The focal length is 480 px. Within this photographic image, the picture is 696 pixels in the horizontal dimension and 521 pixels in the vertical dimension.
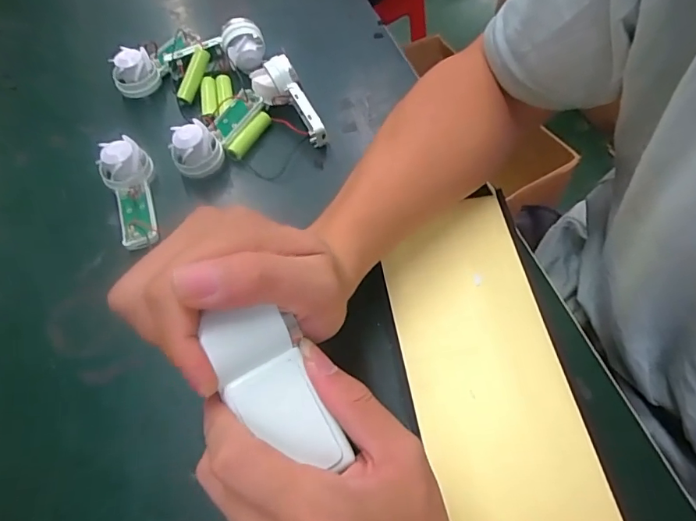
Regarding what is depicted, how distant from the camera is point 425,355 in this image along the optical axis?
31.7 centimetres

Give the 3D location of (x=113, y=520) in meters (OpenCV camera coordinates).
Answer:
(-0.135, 0.150, 0.275)

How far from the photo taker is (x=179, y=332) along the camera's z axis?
0.622 feet

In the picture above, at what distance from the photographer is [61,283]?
35.1cm

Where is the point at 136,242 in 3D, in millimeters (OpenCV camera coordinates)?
(-155, -14, 352)

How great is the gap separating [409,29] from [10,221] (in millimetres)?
934

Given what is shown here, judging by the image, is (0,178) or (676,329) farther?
(0,178)

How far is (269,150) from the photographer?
40.8 centimetres

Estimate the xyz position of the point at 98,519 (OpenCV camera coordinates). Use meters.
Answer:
(-0.144, 0.149, 0.276)

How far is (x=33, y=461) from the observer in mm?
293

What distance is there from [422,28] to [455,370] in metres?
0.975

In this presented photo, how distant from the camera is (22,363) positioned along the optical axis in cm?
31.6

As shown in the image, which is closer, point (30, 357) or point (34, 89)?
point (30, 357)

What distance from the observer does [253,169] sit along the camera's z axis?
1.308 feet

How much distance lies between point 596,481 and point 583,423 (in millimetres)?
33

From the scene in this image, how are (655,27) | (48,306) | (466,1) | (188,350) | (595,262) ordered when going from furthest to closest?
(466,1), (595,262), (48,306), (655,27), (188,350)

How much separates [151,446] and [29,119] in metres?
0.324

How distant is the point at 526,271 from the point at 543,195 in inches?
19.49

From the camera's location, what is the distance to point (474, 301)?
1.118 feet

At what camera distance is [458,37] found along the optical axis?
1.628 metres

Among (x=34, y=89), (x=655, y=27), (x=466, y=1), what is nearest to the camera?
(x=655, y=27)

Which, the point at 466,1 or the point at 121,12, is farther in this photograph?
the point at 466,1

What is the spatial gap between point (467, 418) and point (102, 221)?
307 mm
